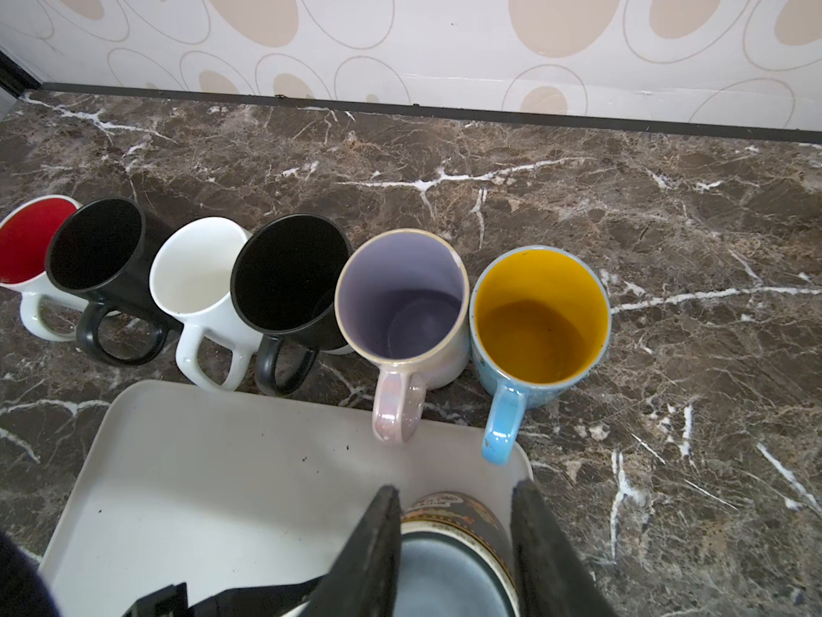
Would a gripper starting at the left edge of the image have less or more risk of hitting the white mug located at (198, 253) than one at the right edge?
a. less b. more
b
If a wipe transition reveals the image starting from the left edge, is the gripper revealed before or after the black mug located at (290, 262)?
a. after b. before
a
